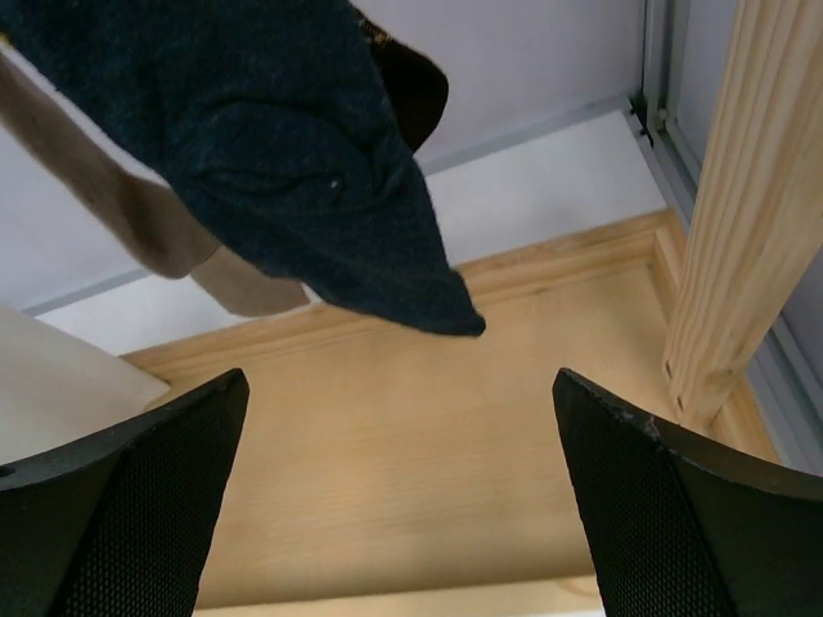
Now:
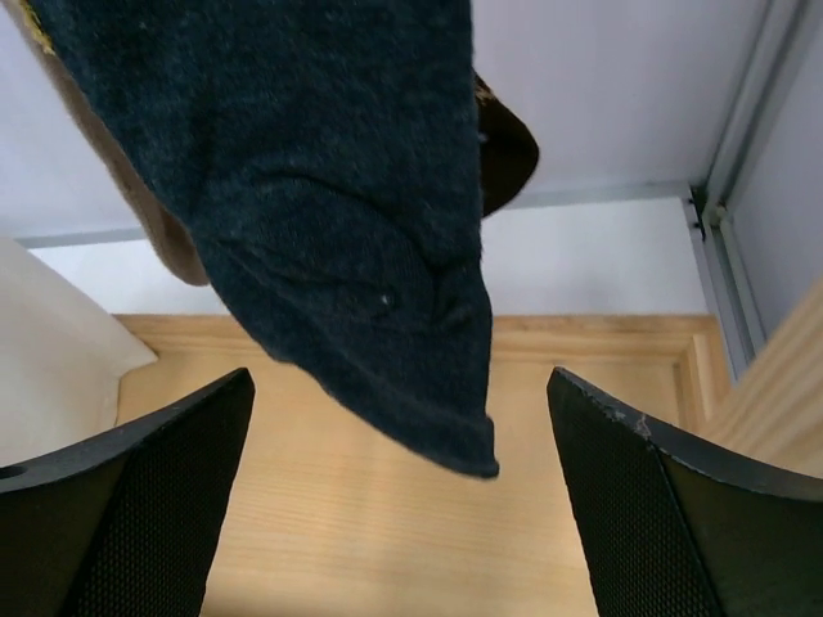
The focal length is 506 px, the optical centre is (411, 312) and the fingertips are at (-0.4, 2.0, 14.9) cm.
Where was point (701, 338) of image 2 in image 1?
[663, 231]
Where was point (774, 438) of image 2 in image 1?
[720, 288]
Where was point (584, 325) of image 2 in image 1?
[554, 249]
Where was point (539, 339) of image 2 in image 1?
[516, 273]
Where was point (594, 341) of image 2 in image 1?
[568, 260]
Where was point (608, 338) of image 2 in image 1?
[580, 254]
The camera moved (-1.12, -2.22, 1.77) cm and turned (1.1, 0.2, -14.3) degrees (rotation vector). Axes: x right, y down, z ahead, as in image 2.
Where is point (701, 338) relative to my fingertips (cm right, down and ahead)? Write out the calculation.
In image 1: (663, 231)
Lens distortion: small
With the camera's turn undone = (663, 231) rotated by (-1.1, -0.2, 14.3) degrees = (671, 305)
Disparity in y = 305 - 338 = -33 px
Pixels from centre = 305 - 312 = -7 px
Depth = (focal length × move down - pixels from centre × move ahead) / disparity = (506 × (-2.22) - (-7) × 1.77) / (-33) = (-1123.32 - (-12.39)) / (-33) = -1110.93 / (-33) = 33.7 cm
Right of the camera ≈ 19.6 cm
Down from the camera ≈ 1.7 cm
From the fingertips = (right, down, depth) - fingertips = (19.6, 1.7, 33.7) - (-0.4, 2.0, 14.9) = (20.0, -0.3, 18.8) cm
Is that point where the fingertips would close? no
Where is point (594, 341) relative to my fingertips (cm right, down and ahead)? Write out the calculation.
In image 1: (568, 260)
Lens distortion: small
With the camera's turn undone = (568, 260) rotated by (-1.1, -0.2, 14.3) degrees = (573, 310)
Disparity in y = 310 - 341 = -31 px
Pixels from centre = 310 - 312 = -2 px
Depth = (focal length × move down - pixels from centre × move ahead) / disparity = (506 × (-2.22) - (-2) × 1.77) / (-31) = (-1123.32 - (-3.54)) / (-31) = -1119.78 / (-31) = 36.1 cm
Right of the camera = (x - centre x) × depth / focal length = (594 - 411) × 36.1 / 506 = 13.1 cm
Down from the camera = (y - centre y) × depth / focal length = (341 - 312) × 36.1 / 506 = 2.1 cm
From the fingertips = (right, down, depth) - fingertips = (13.1, 2.1, 36.1) - (-0.4, 2.0, 14.9) = (13.5, 0.1, 21.2) cm
Is that point where the fingertips would close? no
